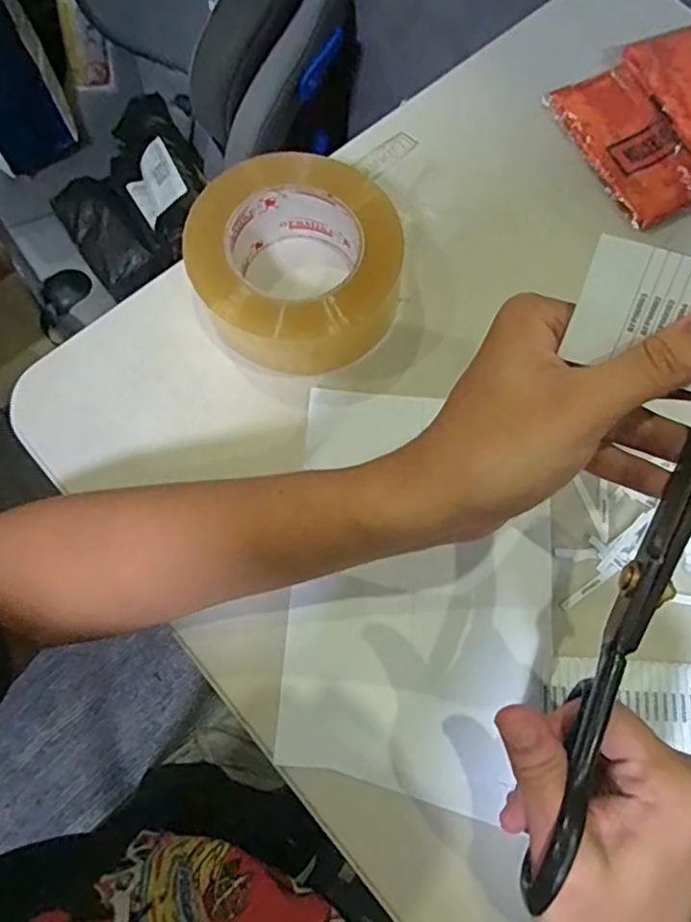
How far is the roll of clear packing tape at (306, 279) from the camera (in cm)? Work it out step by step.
Opposite edges: (297, 152), (297, 377)
Actual span ≈ 13.8 cm
Span in the image = 377 − 152 = 225 px
Focal length ≈ 600 px
Depth = focal length × actual span ÷ span in the image = 600 × 13.8 ÷ 225 = 36.8 cm
